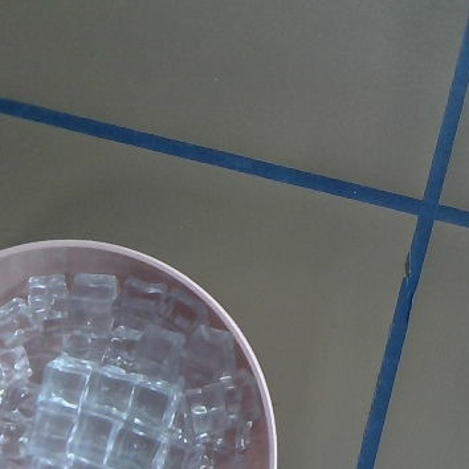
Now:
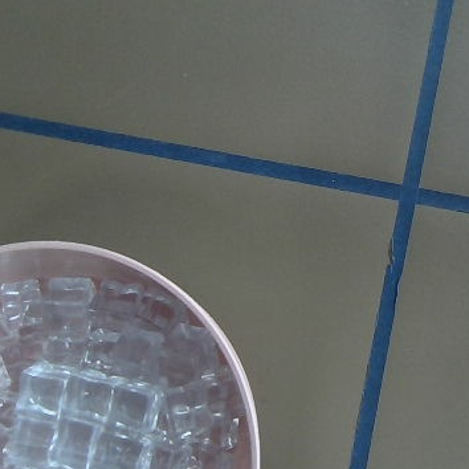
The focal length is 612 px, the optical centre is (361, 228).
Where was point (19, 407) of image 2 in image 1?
[40, 399]
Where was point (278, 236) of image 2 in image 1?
[298, 243]
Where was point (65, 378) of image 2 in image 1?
[87, 373]
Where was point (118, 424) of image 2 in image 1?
[136, 421]
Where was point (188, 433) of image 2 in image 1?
[205, 434]
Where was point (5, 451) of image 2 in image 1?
[23, 440]
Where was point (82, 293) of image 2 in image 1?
[107, 290]
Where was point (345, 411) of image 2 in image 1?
[354, 418]
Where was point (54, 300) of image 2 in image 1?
[80, 295]
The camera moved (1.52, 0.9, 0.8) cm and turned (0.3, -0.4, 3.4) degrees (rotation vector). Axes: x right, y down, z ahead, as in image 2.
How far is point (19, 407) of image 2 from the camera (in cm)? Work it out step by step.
Same point in image 1: (40, 399)
Lens distortion: small
With the camera's turn undone = (40, 399) rotated by (-0.3, 0.4, -3.4) degrees = (56, 420)
Parallax in x = 56 - 19 = 37 px
Pixels from centre = 56 - 361 = -305 px
Depth = (focal length * move right - pixels from centre * move ahead) / parallax = (612 * 1.52 - (-305) * 0.8) / 37 = (930.24 - (-244)) / 37 = 1174.24 / 37 = 31.7 cm
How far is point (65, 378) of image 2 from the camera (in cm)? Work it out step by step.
Same point in image 1: (87, 373)
Lens distortion: small
With the camera's turn undone = (87, 373) rotated by (-0.3, 0.4, -3.4) degrees = (101, 392)
Parallax in x = 101 - 65 = 36 px
Pixels from centre = 101 - 361 = -260 px
Depth = (focal length * move right - pixels from centre * move ahead) / parallax = (612 * 1.52 - (-260) * 0.8) / 36 = (930.24 - (-208)) / 36 = 1138.24 / 36 = 31.6 cm
